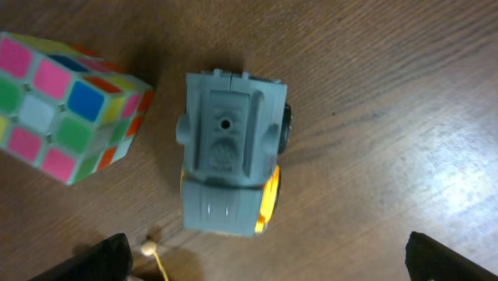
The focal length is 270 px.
The multicoloured puzzle cube at x=72, y=104 lies roughly 4.5 inches from the fingertips.
